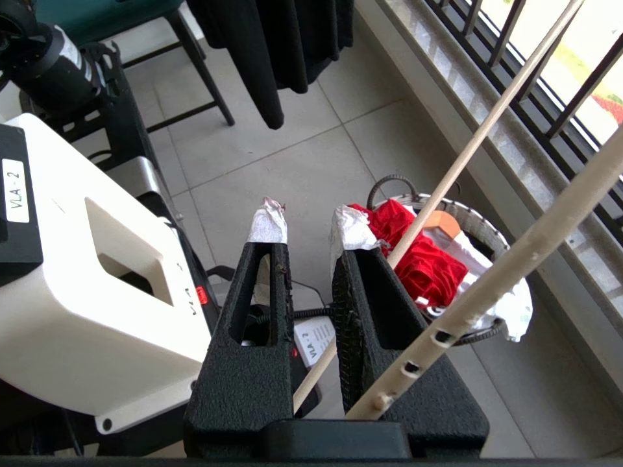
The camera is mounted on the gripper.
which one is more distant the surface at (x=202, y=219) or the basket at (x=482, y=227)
The surface at (x=202, y=219)
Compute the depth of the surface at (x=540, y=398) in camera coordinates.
114.8 centimetres
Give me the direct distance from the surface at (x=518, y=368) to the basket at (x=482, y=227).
45.1 centimetres
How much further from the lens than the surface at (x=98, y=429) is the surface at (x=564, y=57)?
58.2 centimetres
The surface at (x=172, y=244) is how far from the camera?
42.5 centimetres
